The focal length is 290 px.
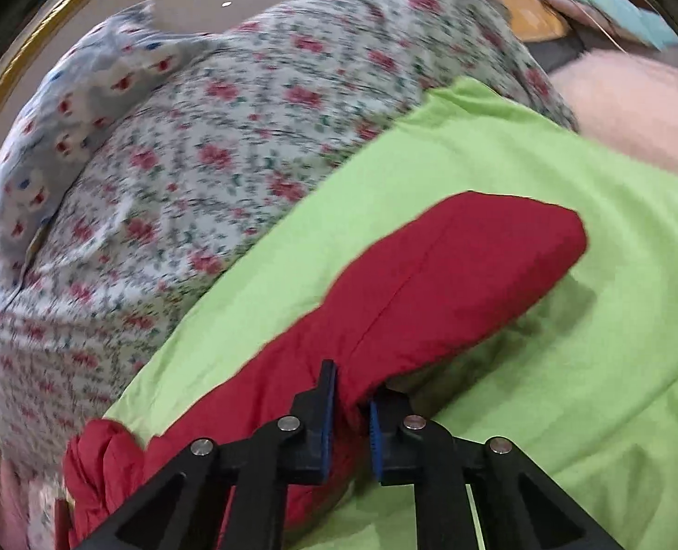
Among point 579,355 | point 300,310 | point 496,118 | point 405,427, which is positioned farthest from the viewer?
point 496,118

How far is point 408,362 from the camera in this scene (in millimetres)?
99

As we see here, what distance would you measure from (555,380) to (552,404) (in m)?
0.013

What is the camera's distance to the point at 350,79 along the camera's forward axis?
0.357 m

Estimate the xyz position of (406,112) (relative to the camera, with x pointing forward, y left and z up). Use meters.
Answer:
(0.377, -0.100, 0.251)

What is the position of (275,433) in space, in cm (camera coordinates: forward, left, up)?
(7.0, 1.8, -4.5)

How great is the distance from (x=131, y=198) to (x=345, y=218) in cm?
31.2

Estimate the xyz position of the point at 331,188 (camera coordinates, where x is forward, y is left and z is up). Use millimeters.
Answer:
(371, 11, 116)

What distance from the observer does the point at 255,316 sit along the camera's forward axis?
294mm

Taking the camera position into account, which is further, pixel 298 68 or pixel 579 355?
pixel 298 68

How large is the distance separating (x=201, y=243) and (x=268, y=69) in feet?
0.914

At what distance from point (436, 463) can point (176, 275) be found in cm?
38.8

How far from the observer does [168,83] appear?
1.006 feet

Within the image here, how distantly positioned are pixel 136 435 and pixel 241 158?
17.69 inches

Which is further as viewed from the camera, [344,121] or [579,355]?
[344,121]

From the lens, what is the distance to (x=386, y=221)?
0.265 meters

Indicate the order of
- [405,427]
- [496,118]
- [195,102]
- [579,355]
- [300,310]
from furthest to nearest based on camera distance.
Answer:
1. [195,102]
2. [496,118]
3. [300,310]
4. [579,355]
5. [405,427]

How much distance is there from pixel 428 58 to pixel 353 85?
0.138m

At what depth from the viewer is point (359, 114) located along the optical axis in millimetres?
369

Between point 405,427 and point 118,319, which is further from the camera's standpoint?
point 118,319

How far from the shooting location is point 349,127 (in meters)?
0.370

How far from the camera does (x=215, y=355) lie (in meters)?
0.293

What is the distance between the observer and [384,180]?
31.2cm
